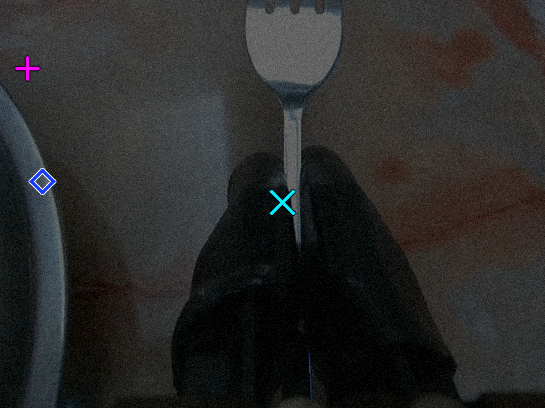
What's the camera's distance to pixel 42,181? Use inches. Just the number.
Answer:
2.9
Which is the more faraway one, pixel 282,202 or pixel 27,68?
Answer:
pixel 27,68
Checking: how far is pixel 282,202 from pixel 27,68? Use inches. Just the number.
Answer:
4.3
